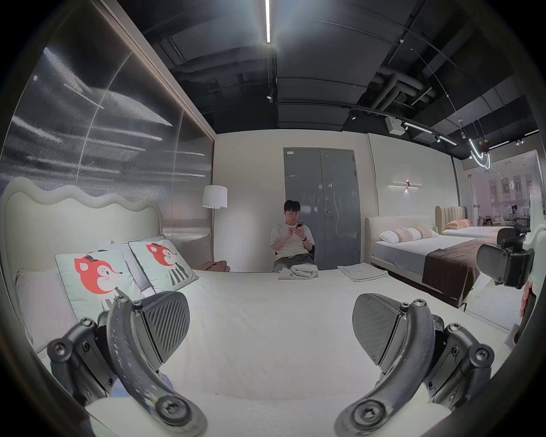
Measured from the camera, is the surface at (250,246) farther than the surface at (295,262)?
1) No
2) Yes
2
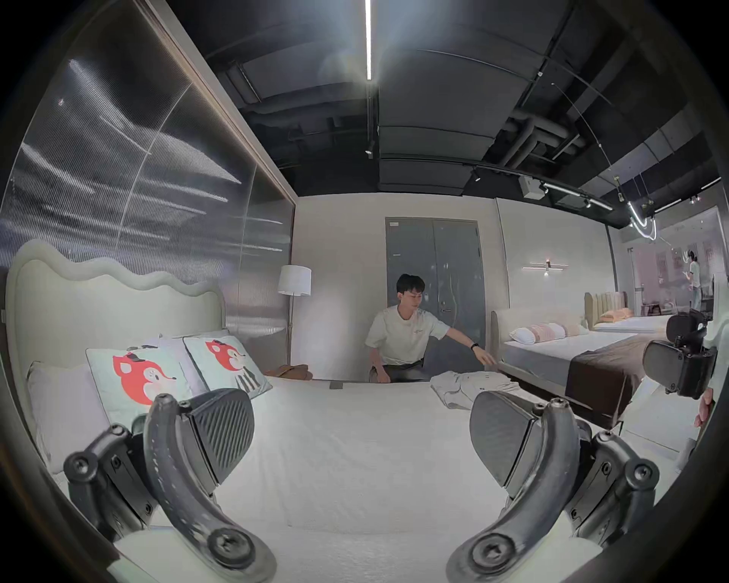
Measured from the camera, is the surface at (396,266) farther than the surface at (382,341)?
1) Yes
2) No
1
